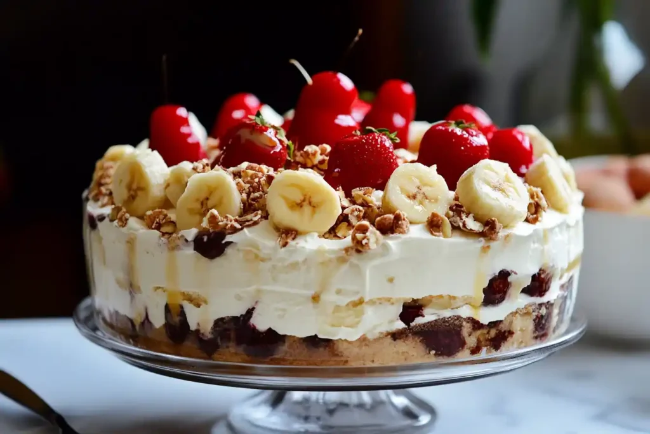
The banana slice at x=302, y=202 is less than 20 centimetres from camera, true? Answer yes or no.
no
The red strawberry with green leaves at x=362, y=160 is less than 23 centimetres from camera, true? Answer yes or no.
no
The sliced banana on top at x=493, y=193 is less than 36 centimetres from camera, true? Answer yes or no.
no
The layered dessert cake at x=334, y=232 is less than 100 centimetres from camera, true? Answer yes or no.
yes
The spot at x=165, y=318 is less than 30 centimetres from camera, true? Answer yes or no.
no
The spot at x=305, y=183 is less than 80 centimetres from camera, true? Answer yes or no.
yes
